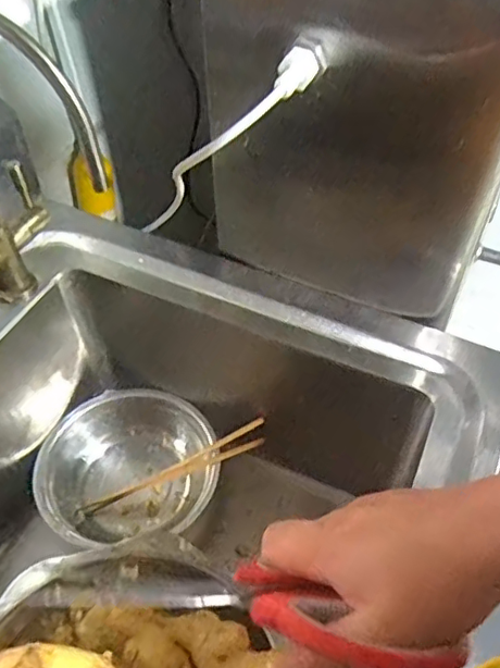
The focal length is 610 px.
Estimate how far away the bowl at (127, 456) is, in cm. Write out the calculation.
Endpoints: (32, 470), (221, 470)
Real size ≈ 22.6 cm
Apparent size = 221 − 32 = 189 px
Depth = focal length × real size ÷ apparent size = 610 × 22.6 ÷ 189 = 72.9 cm
